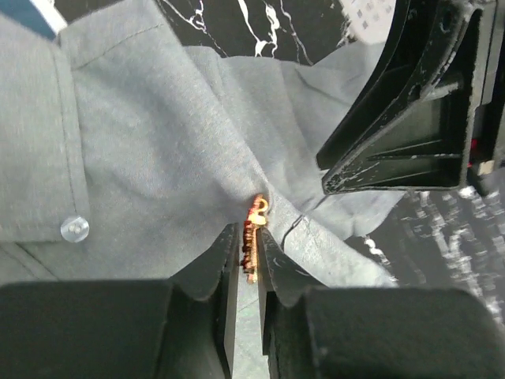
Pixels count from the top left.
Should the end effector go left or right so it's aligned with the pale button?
For the pale button, it's left.

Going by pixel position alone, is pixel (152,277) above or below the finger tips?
Pixel (152,277) appears below the finger tips in the photo.

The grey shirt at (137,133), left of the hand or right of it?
The answer is left.

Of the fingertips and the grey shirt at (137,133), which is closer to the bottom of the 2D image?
The fingertips are nearer the bottom of the 2D image than the grey shirt at (137,133).

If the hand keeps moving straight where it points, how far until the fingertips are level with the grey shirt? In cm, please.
Roughly 5.0 centimetres.

